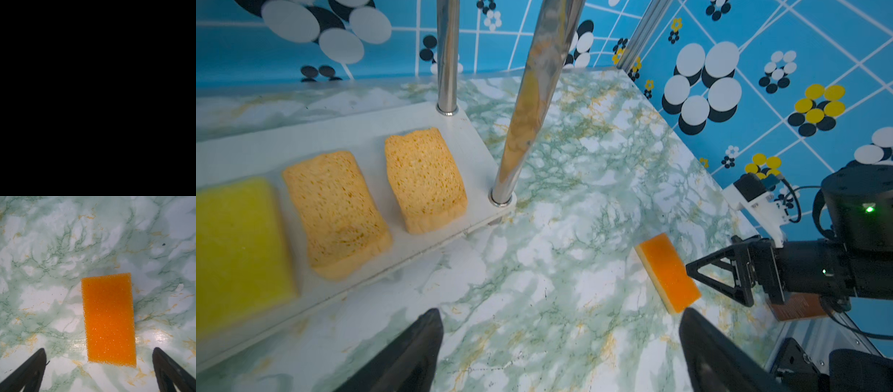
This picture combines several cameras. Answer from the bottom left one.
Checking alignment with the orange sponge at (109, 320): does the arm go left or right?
right
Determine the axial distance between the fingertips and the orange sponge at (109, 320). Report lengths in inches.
2.1
